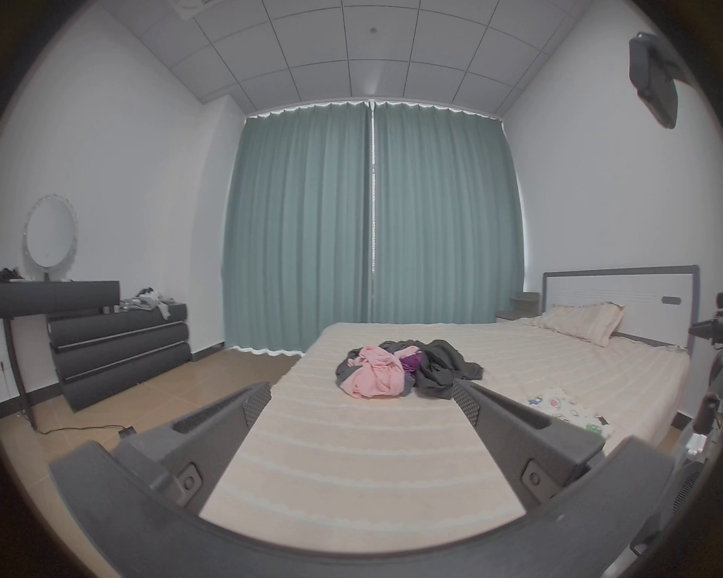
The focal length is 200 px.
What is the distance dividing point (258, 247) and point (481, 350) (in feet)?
6.705

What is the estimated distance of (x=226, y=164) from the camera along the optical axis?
65.97 inches

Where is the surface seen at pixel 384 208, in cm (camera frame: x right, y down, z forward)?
(22.2, -76.9, 177.6)

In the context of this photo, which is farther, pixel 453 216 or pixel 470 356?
pixel 453 216

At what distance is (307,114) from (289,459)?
9.364 ft

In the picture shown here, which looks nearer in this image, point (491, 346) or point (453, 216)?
point (491, 346)

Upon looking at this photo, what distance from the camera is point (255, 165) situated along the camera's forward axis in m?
1.801

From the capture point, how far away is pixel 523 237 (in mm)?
1748

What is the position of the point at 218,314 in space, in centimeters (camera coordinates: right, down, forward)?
(-149.6, 26.1, 176.4)

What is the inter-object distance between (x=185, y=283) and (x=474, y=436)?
2145 millimetres

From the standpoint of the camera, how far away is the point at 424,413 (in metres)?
0.427

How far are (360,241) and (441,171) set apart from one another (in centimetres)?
115.2

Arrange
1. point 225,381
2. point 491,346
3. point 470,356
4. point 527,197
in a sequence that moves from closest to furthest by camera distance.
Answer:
1. point 470,356
2. point 491,346
3. point 225,381
4. point 527,197

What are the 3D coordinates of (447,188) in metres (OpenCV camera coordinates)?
(0.882, -1.029, 1.756)

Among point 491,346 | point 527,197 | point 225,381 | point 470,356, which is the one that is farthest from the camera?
point 527,197

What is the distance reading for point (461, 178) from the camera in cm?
174.7

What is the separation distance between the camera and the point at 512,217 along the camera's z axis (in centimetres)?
174.4

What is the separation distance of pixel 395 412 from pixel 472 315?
1.705m

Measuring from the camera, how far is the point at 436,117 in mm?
1735

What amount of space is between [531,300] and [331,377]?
208.3 centimetres

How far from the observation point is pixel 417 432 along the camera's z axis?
35.8cm

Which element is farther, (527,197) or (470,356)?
(527,197)

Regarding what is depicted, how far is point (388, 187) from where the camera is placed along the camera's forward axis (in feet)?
5.799
